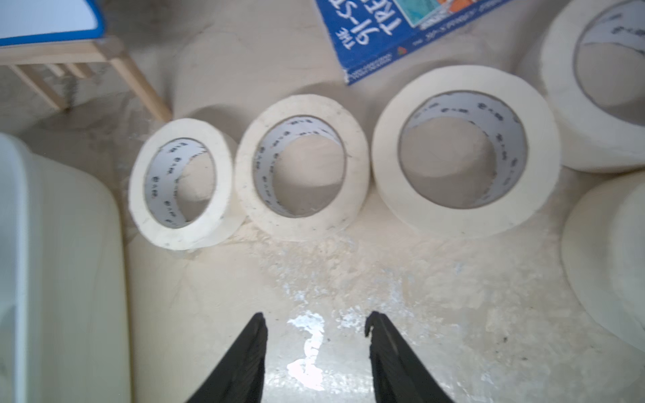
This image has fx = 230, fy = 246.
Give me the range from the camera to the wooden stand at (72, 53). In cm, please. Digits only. 19.1
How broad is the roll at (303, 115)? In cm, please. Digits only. 11.4
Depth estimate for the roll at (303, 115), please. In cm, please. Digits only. 19.0
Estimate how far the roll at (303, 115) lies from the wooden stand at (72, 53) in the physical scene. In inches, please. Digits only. 8.0
